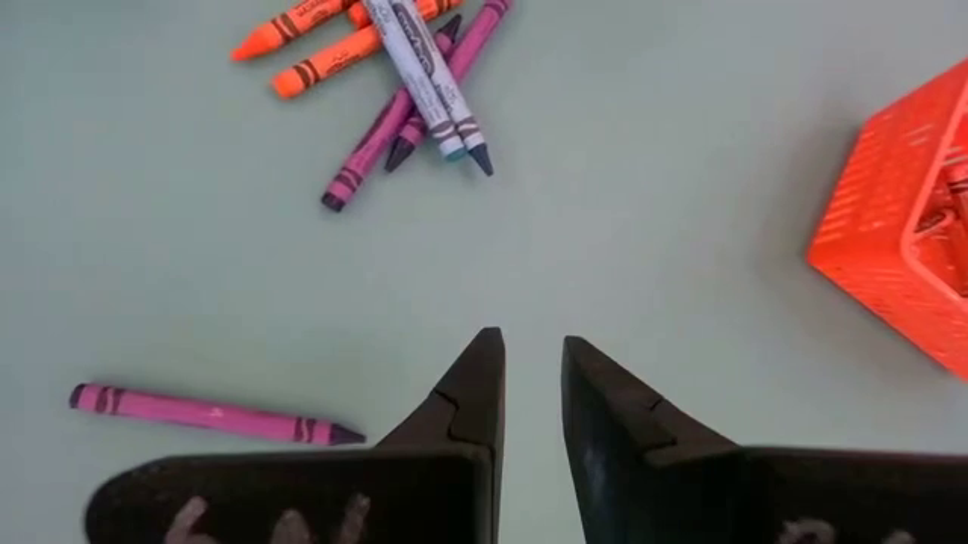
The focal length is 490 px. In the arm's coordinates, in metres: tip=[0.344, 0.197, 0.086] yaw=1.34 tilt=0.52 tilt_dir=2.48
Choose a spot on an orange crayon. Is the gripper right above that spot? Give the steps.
Orange crayon: pixel (357, 46)
Spot straight below the gripper: (463, 344)
Gap right in the image: about -0.043 m
Gap up in the image: about 0.110 m
Image right, in the arm's axes = (cos(yaw), sin(yaw)) = (cos(1.34), sin(1.34)) = (0.229, 0.973)
Image up, in the arm's axes = (-sin(yaw), cos(yaw)) = (-0.973, 0.229)
Move = gap right * image right + gap up * image up = -0.043 * (0.229, 0.973) + 0.110 * (-0.973, 0.229) = (-0.117, -0.017) m
Goal = tip + move = (0.344, 0.197) + (-0.117, -0.017) = (0.227, 0.180) m
Distance to move = sqrt((-0.117)^2 + (-0.017)^2) = 0.118 m
Lined up (within 0.02 m)? 0.118 >= 0.02, so no
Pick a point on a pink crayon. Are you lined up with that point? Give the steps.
Pink crayon: pixel (360, 160)
Spot straight below the gripper: (463, 344)
Gap right in the image: about -0.041 m
Gap up in the image: about 0.066 m
Image right, in the arm's axes = (cos(yaw), sin(yaw)) = (cos(1.34), sin(1.34)) = (0.229, 0.973)
Image up, in the arm's axes = (-sin(yaw), cos(yaw)) = (-0.973, 0.229)
Move = gap right * image right + gap up * image up = -0.041 * (0.229, 0.973) + 0.066 * (-0.973, 0.229) = (-0.074, -0.025) m
Goal = tip + move = (0.344, 0.197) + (-0.074, -0.025) = (0.270, 0.172) m
Distance to move = sqrt((-0.074)^2 + (-0.025)^2) = 0.078 m
Lined up (within 0.02 m)? 0.078 >= 0.02, so no
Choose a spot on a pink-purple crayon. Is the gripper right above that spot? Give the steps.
Pink-purple crayon: pixel (99, 399)
Spot straight below the gripper: (463, 344)
Gap right in the image: about -0.120 m
Gap up in the image: about -0.018 m
Image right, in the arm's axes = (cos(yaw), sin(yaw)) = (cos(1.34), sin(1.34)) = (0.229, 0.973)
Image up, in the arm's axes = (-sin(yaw), cos(yaw)) = (-0.973, 0.229)
Move = gap right * image right + gap up * image up = -0.120 * (0.229, 0.973) + (-0.018) * (-0.973, 0.229) = (-0.010, -0.121) m
Goal = tip + move = (0.344, 0.197) + (-0.010, -0.121) = (0.334, 0.076) m
Distance to move = sqrt((-0.010)^2 + (-0.121)^2) = 0.121 m
Lined up (within 0.02 m)? 0.121 >= 0.02, so no
